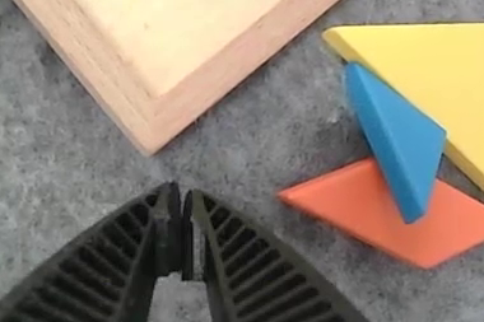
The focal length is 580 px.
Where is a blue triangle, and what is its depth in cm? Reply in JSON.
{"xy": [394, 140], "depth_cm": 15.7}
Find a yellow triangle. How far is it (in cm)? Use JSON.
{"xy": [470, 99], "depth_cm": 17.3}
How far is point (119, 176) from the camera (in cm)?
15.0
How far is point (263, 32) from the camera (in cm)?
15.9
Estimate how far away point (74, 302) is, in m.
0.093
